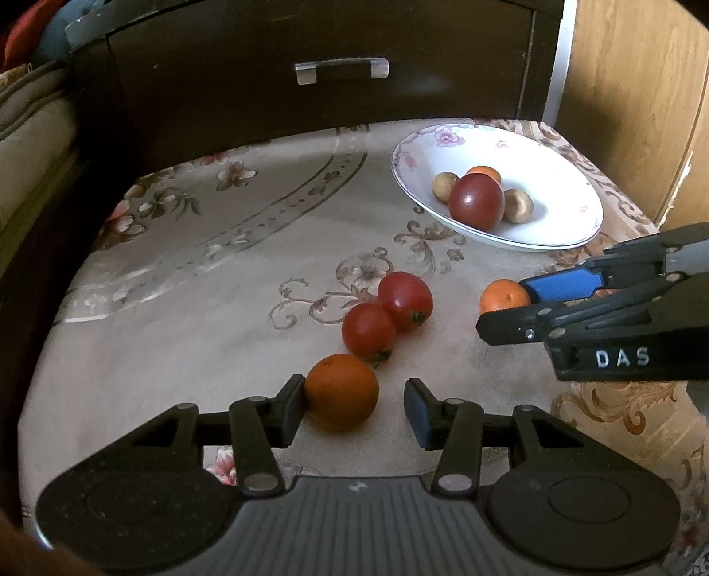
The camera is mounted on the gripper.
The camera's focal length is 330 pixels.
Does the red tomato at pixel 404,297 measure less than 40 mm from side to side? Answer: yes
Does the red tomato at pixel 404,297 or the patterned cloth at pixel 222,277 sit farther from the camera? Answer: the patterned cloth
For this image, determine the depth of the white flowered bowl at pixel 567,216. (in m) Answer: about 0.217 m
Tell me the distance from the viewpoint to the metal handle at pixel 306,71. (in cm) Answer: about 23.2 cm
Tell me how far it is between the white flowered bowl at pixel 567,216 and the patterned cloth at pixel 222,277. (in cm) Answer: about 26.1 cm
